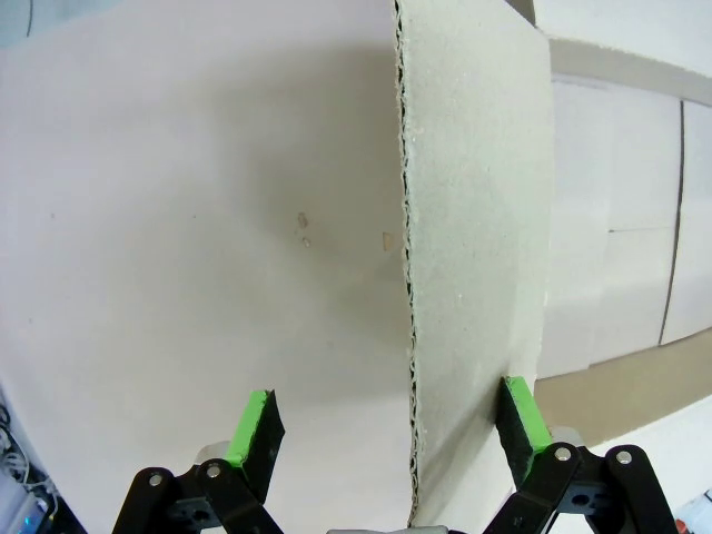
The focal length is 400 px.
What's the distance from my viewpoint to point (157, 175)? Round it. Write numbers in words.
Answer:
Twenty-four centimetres.
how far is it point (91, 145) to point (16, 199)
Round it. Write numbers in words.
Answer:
Nine centimetres.
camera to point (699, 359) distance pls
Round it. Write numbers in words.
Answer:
Twenty-nine centimetres.
